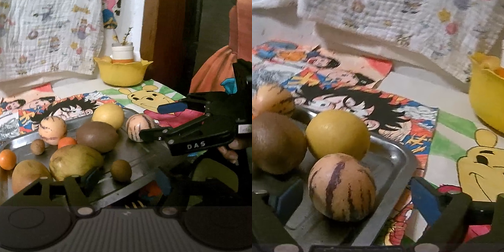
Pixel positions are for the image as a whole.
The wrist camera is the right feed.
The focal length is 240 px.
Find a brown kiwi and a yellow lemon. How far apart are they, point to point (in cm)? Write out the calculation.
Brown kiwi: at (274, 141), depth ≈ 18.8 cm
Yellow lemon: at (337, 134), depth ≈ 20.7 cm
Offset across the image ≈ 5.1 cm
Depth offset = 20.7 - 18.8 = 1.9 cm
Straight-line distance = sqrt(offset across the image^2 + depth offset^2) = sqrt(5.1^2 + 1.9^2) = 5.4 cm
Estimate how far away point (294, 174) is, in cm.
21.2
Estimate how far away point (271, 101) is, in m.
0.257
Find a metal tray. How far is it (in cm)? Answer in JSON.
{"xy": [396, 159], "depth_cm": 24.9}
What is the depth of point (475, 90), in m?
0.374
